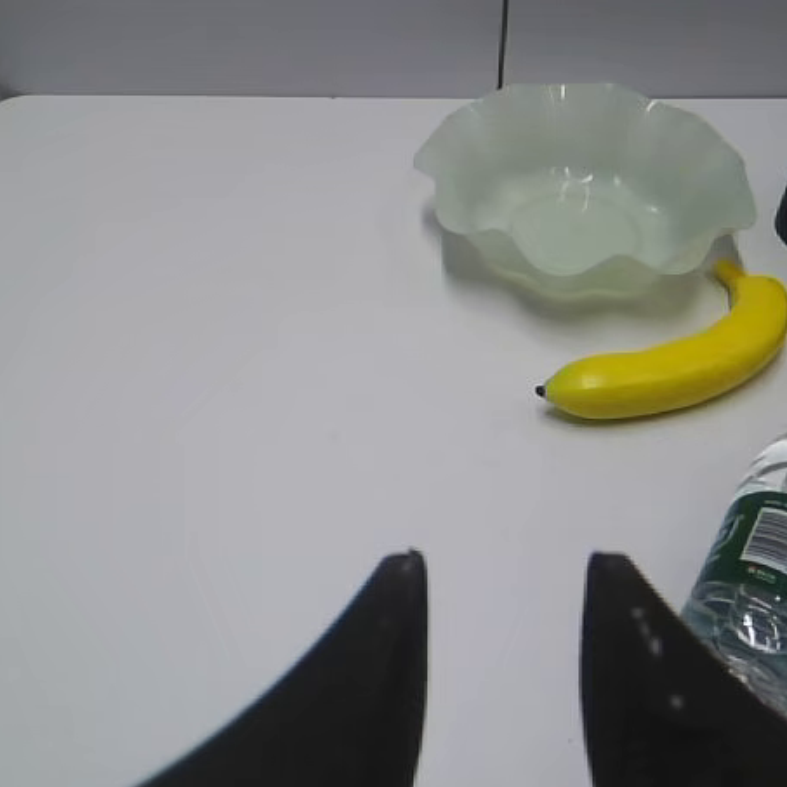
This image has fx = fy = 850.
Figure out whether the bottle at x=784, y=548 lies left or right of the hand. Right.
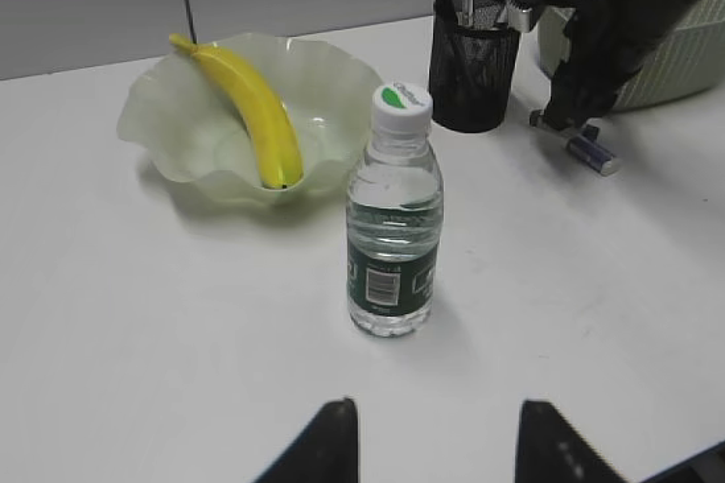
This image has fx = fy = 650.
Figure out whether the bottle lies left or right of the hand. Left.
